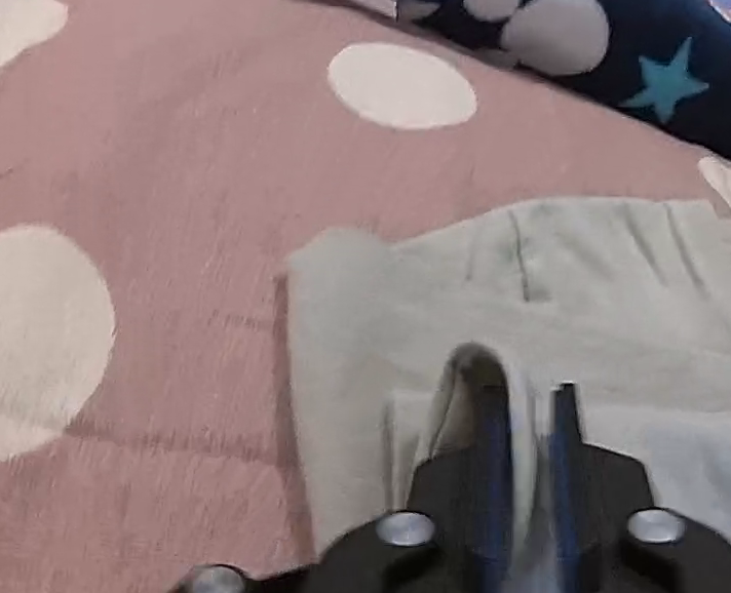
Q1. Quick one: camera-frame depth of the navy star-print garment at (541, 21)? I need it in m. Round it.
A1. 0.31 m

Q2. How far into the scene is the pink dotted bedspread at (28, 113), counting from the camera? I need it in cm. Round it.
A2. 20 cm

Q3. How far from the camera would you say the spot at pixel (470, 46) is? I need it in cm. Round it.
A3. 33 cm

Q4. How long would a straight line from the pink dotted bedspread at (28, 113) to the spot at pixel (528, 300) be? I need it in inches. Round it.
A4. 8 in

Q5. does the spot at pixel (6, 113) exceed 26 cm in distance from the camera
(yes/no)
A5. no

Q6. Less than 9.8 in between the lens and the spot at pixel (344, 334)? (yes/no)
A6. yes

